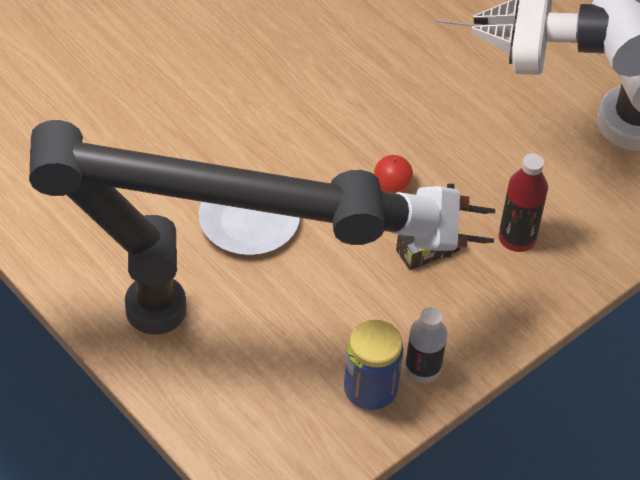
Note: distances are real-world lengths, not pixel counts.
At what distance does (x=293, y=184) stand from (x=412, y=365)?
368 millimetres

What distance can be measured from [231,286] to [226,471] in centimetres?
31.2

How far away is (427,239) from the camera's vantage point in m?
2.340

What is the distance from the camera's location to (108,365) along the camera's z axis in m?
2.472

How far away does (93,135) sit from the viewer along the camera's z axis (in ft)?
8.962

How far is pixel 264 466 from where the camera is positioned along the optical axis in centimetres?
238.2

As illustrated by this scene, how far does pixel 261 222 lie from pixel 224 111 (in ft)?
0.769

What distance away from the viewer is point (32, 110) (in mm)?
2758

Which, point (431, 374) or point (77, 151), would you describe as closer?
point (77, 151)

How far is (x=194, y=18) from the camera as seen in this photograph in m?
2.896

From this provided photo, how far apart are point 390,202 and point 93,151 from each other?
0.389 meters

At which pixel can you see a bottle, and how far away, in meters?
(426, 346), 2.404 meters

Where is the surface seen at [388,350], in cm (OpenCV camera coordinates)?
(9.3, 15.0, 235.9)

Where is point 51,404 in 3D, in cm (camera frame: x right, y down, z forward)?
(-50.2, 30.8, 325.6)

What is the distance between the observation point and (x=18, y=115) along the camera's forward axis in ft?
9.024

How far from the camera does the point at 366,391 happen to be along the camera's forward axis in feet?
7.881

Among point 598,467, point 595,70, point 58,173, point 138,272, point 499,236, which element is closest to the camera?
point 58,173

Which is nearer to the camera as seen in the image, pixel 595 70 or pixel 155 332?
pixel 155 332
